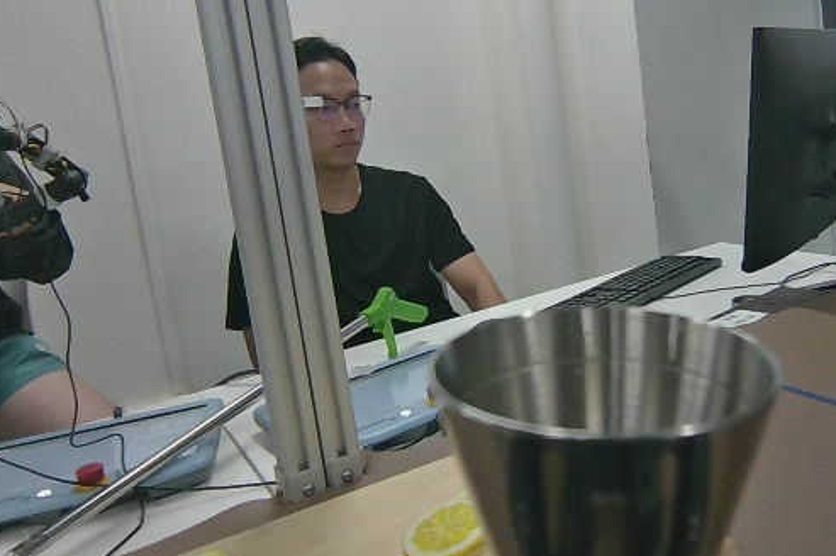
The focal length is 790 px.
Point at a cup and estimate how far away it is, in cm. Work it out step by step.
Location: (635, 516)
Endpoints: (458, 457), (752, 457)
Size in the image = 752 - 458 = 294 px
Real size ~ 8.3 cm
Depth = focal length * real size / size in the image = 790 * 8.3 / 294 = 22.3 cm
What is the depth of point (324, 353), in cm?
62.6
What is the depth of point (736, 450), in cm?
21.5
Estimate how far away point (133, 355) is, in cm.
231.0
